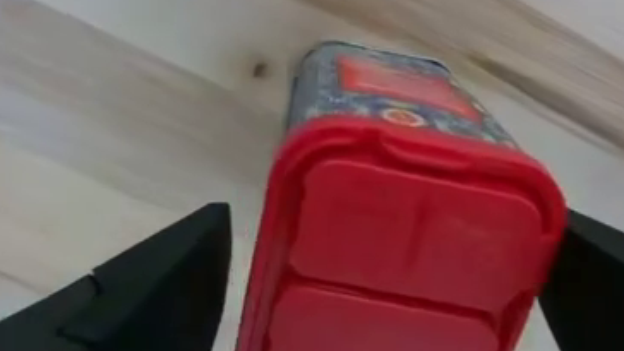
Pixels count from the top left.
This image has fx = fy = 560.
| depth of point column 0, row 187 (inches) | 7 |
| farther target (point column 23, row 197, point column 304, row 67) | point column 23, row 197 |
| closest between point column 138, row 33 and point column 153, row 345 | point column 153, row 345 |
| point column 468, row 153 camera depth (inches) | 3 |
